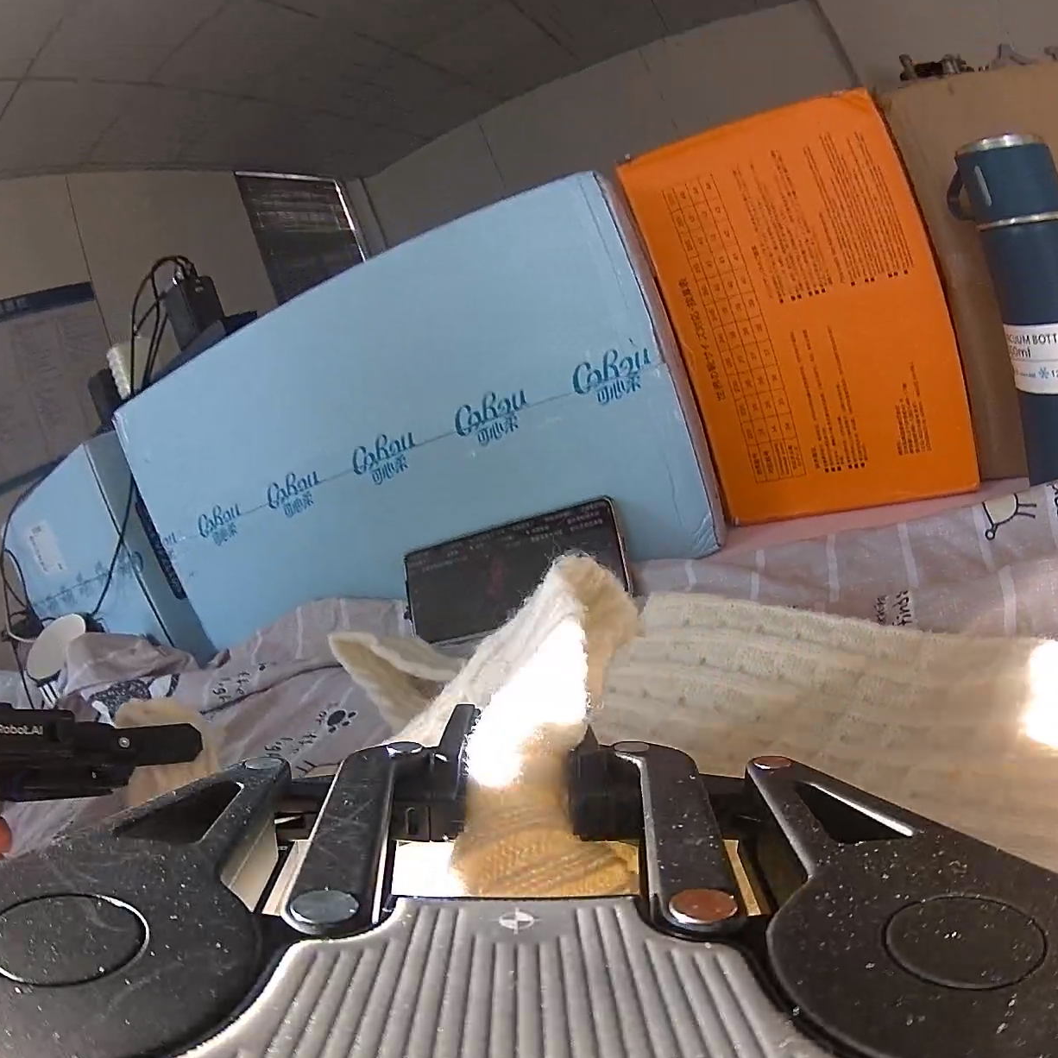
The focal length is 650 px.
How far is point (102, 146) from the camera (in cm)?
200.5
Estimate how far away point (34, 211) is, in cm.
191.6
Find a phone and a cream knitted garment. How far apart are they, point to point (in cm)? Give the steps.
Phone: pixel (463, 584), depth ≈ 45.4 cm
Cream knitted garment: pixel (986, 736), depth ≈ 15.2 cm
Offset across the image ≈ 18.2 cm
Depth offset = 45.4 - 15.2 = 30.2 cm
Total distance = √(offset across the image² + depth offset²) = √(18.2² + 30.2²) = 35.3 cm
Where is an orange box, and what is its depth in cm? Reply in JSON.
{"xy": [784, 234], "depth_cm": 35.9}
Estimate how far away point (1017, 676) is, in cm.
15.9
